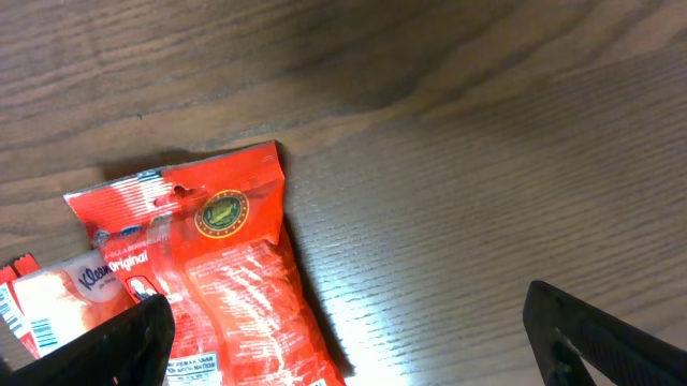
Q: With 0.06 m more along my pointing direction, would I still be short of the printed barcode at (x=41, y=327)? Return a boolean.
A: false
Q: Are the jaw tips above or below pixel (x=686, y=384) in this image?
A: above
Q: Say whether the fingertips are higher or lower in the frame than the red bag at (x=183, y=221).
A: lower
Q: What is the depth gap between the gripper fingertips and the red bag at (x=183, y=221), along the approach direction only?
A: 0.086 m
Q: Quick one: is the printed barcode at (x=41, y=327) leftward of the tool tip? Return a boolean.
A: true
